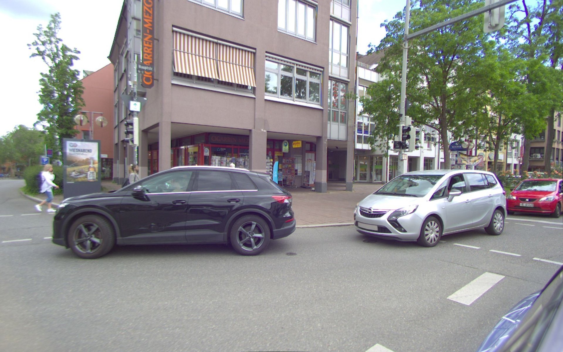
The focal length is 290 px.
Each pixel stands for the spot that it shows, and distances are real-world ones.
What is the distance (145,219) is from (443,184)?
6822mm

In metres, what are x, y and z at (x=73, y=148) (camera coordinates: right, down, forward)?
(-9.00, -1.02, 12.81)

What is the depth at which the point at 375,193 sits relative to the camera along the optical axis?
741cm

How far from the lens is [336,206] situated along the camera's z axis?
11.8 metres

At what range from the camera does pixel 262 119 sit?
49.2 feet

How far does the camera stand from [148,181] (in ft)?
17.6

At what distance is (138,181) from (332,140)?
56.8ft

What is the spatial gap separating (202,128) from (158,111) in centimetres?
277

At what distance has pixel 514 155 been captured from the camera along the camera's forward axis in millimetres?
48802

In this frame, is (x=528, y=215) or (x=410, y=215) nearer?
(x=410, y=215)

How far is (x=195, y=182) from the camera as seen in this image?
537cm

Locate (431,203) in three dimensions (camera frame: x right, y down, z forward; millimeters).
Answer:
(3289, 633, 6213)

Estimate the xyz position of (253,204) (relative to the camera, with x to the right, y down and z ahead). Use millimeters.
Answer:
(-448, 569, 5364)

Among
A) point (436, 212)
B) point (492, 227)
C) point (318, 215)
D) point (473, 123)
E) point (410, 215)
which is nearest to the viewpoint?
point (410, 215)

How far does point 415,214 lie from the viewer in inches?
236

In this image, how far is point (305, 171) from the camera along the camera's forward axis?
813 inches

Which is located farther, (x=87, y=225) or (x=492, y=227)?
(x=492, y=227)

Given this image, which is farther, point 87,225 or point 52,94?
point 52,94

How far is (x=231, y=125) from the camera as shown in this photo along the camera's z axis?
14071 mm

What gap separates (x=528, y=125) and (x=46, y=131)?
32.1 m

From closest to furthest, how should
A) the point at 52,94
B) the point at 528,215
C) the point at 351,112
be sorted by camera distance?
the point at 528,215 → the point at 351,112 → the point at 52,94

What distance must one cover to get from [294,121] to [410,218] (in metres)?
11.0

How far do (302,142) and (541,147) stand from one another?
201 feet
